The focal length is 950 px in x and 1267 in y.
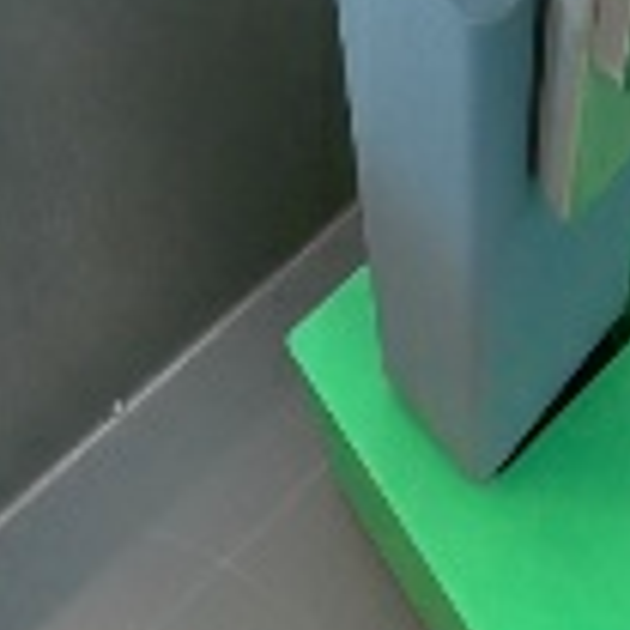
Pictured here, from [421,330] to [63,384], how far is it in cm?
14.2

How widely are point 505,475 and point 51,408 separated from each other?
5.60 inches

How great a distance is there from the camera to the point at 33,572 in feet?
0.889

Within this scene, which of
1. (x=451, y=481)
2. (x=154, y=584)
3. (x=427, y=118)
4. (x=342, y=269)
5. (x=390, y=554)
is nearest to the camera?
(x=427, y=118)

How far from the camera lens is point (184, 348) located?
292 mm

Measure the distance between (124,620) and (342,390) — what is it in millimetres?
85

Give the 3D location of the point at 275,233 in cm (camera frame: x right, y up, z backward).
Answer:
(-1.1, 1.9, -29.4)

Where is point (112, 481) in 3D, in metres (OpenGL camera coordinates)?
(-0.056, -0.035, -0.278)

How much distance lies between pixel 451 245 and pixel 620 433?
0.068 meters

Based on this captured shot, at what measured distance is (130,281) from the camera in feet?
0.913

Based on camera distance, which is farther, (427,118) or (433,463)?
(433,463)

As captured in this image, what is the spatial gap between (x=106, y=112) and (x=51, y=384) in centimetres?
6.0

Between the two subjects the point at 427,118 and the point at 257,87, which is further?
the point at 257,87

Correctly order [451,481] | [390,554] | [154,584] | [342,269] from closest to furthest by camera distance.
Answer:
1. [451,481]
2. [390,554]
3. [154,584]
4. [342,269]

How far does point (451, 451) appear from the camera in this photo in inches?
7.55

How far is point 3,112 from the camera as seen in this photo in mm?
250

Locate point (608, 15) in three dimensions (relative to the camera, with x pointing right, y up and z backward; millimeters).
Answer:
(35, 27, -110)

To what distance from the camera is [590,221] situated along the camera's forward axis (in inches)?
6.10

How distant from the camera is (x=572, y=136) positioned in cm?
12.3

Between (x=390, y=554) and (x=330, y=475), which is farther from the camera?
(x=330, y=475)

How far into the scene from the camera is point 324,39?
0.928 ft

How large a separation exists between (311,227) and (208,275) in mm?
34

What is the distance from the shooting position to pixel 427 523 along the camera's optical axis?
0.192 metres
